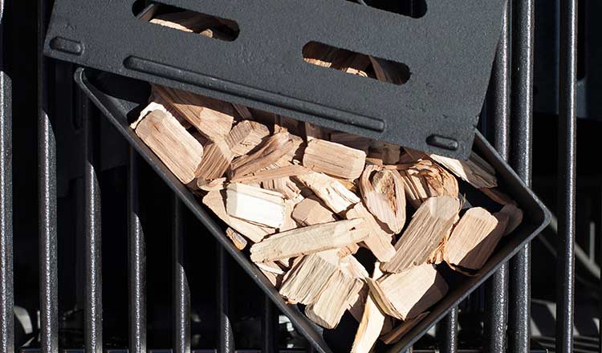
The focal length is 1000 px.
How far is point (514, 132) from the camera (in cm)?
50.9
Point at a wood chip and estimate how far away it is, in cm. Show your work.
Pixel: (308, 241)
Edges: (250, 253), (364, 230)
Span in pixels = √((364 - 250)² + (253 - 230)²) = 116 px
Actual span ≈ 5.5 cm
Distance from the camera = focal length · actual span / span in pixels = 1000 · 5.5 / 116 = 47.4 cm
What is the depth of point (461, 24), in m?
0.449
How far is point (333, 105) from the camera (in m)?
0.450
